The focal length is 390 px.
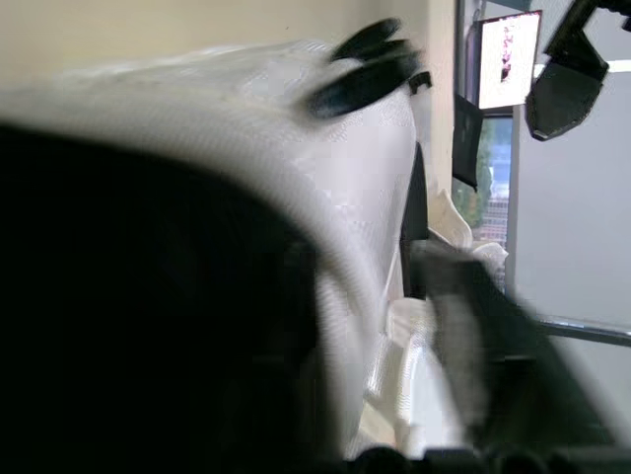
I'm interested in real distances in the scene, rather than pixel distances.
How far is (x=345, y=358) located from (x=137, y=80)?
0.072 m

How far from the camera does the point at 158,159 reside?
0.076 m

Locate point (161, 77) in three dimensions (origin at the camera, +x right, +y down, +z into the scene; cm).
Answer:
(-3.4, -3.6, 8.4)

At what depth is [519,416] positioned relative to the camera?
0.061m

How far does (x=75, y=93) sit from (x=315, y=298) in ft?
0.202

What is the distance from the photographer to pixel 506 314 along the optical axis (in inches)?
2.66

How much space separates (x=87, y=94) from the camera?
75 mm

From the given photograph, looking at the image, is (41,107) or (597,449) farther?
(41,107)

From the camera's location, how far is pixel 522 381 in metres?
0.062

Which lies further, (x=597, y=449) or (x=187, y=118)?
(x=187, y=118)

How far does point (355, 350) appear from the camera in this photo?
7.4cm

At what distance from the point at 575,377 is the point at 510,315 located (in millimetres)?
14

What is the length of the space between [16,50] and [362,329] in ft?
0.288

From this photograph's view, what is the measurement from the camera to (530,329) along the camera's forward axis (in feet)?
0.218

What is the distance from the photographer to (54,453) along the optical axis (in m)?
0.066

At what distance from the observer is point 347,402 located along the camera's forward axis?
2.91 inches

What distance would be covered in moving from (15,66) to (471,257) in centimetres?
10.0

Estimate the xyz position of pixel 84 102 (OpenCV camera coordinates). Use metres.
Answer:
(-0.045, -0.027, 0.074)

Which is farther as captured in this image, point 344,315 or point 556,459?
point 344,315

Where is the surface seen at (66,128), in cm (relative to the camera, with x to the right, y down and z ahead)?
(-4.7, -2.2, 7.3)

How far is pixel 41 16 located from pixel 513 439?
119 mm
